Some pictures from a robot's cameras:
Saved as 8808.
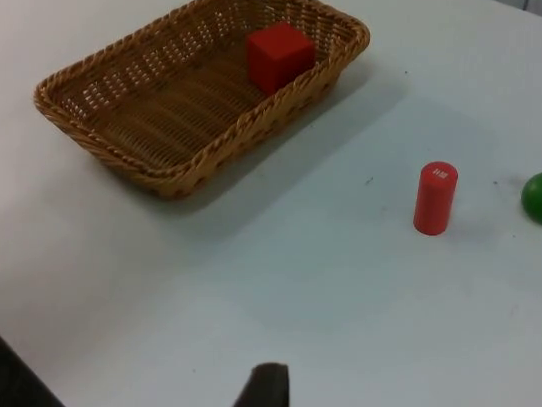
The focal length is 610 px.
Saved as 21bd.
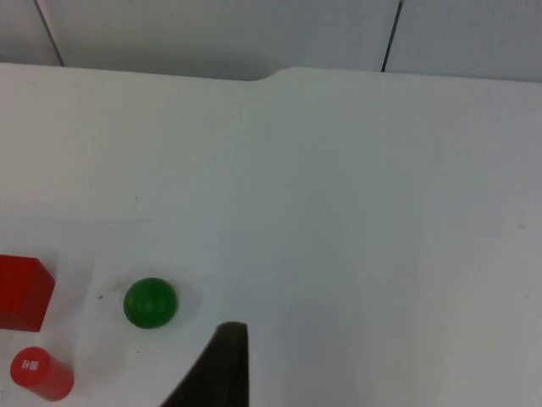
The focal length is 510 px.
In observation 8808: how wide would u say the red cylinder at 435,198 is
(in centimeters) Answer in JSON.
{"value_cm": 2.9}
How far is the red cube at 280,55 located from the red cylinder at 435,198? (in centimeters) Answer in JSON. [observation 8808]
{"value_cm": 21.4}
